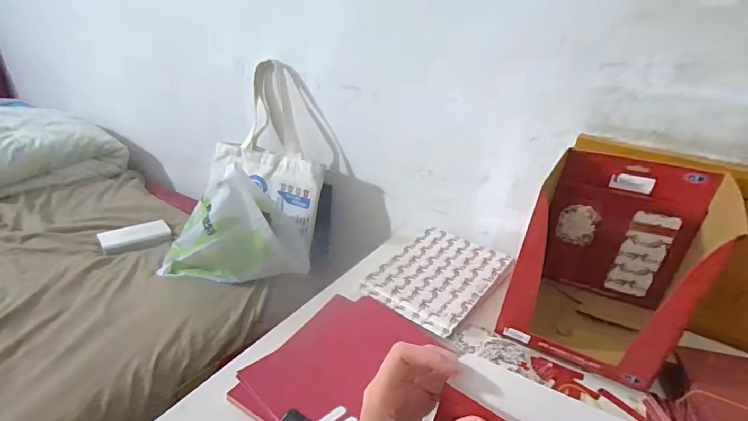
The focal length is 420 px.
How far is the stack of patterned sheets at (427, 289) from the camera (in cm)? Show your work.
Opposite edges: (360, 290), (512, 259)
Actual size: about 28.4 cm
Size in pixels = sqrt((512 - 360)^2 + (290 - 259)^2) = 155 px
Depth = focal length * actual size / size in pixels = 420 * 28.4 / 155 = 77.0 cm
